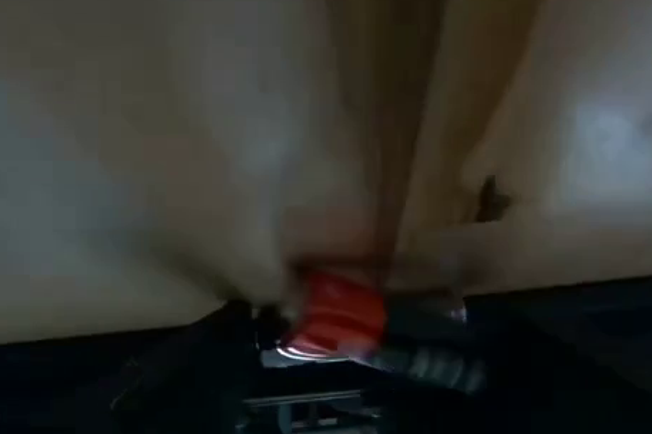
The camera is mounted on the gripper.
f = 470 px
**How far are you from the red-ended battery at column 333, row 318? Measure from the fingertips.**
1.0 inches

